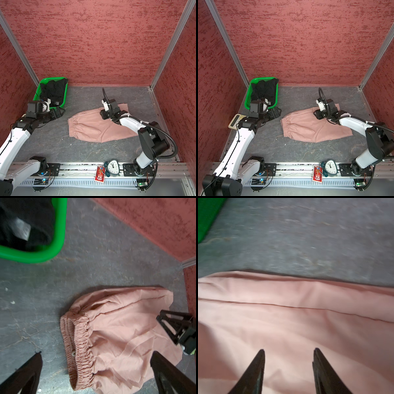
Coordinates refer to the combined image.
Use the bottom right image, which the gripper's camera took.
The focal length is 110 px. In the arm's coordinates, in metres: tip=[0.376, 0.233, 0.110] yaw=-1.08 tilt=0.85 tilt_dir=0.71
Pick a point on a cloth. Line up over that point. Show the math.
Cloth: pixel (302, 320)
Where the gripper would land: (299, 347)
Error right in the picture ≈ 0.007 m
Error up in the picture ≈ 0.037 m
Picture right, in the arm's axes = (cos(yaw), sin(yaw)) = (cos(-1.08), sin(-1.08)) = (0.471, -0.882)
Picture up, in the arm's axes = (-sin(yaw), cos(yaw)) = (0.882, 0.471)
Move = error right · picture right + error up · picture up = 0.007 · (0.471, -0.882) + 0.037 · (0.882, 0.471) = (0.036, 0.011) m
Goal = tip + move = (0.376, 0.233) + (0.036, 0.011) = (0.412, 0.244) m
Length of the move = √(0.036² + 0.011²) = 0.038 m
Lined up to begin with (within 0.02 m)? 0.038 ≥ 0.02, so no
